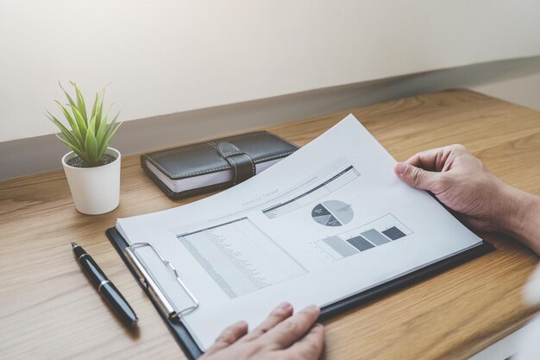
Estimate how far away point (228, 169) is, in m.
0.86
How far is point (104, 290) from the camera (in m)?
0.59
